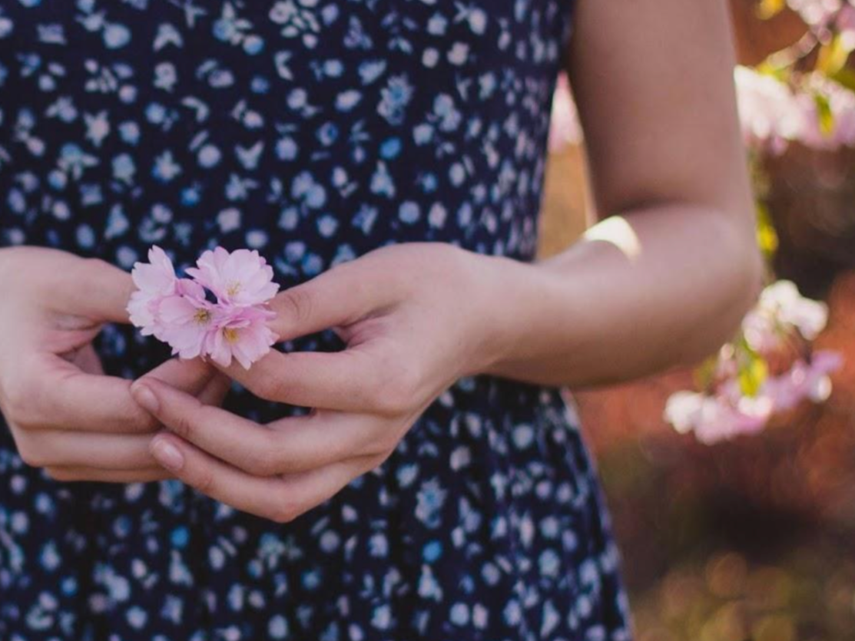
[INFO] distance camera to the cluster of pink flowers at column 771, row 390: 102.7 centimetres
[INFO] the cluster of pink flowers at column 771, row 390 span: 8.5 centimetres
